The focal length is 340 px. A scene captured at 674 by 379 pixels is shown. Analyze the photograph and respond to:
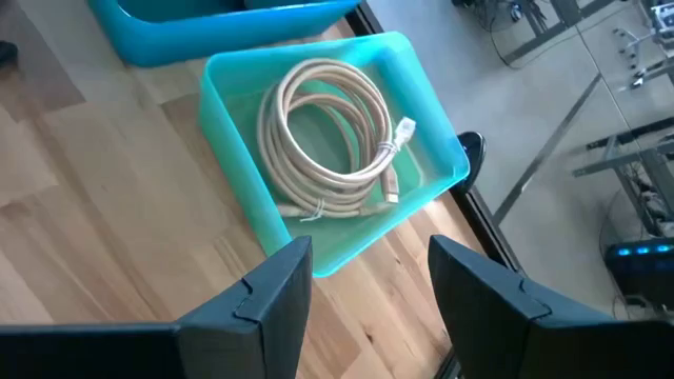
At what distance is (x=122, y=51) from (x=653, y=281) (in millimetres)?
3614

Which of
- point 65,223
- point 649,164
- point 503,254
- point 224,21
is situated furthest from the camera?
point 649,164

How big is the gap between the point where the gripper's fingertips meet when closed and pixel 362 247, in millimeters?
177

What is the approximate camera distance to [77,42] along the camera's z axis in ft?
0.873

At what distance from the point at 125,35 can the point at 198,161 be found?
107mm

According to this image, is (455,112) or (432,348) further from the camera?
(455,112)

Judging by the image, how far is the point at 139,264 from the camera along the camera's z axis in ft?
0.823

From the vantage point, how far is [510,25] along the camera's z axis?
106.45 inches

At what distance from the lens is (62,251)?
22.8 cm

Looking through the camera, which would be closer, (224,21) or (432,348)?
(224,21)

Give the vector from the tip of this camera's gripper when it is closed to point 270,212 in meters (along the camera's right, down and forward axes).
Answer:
(-0.065, -0.002, 0.144)

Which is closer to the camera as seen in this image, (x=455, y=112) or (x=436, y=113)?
(x=436, y=113)

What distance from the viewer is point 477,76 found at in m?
2.350

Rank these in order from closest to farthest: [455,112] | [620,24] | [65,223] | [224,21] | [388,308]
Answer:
[65,223]
[224,21]
[388,308]
[455,112]
[620,24]

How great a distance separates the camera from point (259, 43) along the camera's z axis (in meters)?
0.356

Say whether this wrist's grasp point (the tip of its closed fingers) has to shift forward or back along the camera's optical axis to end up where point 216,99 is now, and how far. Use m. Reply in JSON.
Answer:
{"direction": "forward", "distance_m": 0.139}

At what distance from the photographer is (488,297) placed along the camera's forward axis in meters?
0.072

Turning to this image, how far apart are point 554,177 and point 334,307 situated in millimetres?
2792

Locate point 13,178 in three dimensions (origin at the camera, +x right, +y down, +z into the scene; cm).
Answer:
(-21.8, -0.8, 22.3)

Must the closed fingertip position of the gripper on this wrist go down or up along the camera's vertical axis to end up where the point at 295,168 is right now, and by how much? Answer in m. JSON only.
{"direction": "up", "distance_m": 0.037}

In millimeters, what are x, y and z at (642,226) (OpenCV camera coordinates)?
(2564, 318, 2902)

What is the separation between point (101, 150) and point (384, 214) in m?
0.257

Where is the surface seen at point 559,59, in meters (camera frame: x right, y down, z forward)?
(2.133, -1.292, 3.348)

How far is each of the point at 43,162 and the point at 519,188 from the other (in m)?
2.449

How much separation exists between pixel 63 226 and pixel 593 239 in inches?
130.37

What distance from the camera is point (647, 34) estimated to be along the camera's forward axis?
4109 mm

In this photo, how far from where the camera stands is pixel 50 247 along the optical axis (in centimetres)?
22.4
